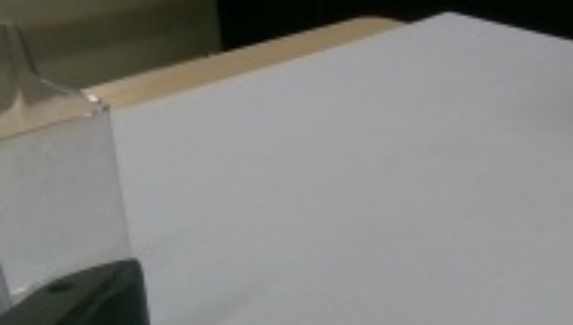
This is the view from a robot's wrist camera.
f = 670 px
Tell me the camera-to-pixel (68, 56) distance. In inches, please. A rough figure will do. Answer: 69
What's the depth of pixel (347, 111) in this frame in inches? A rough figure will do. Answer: 18
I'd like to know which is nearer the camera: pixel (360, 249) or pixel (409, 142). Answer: pixel (360, 249)
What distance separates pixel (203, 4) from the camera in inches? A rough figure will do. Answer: 80
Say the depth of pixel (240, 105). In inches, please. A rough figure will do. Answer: 18
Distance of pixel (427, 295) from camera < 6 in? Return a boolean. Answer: false
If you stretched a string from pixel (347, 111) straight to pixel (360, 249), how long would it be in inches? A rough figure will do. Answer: 7
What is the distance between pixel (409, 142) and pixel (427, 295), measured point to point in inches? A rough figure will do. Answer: 6
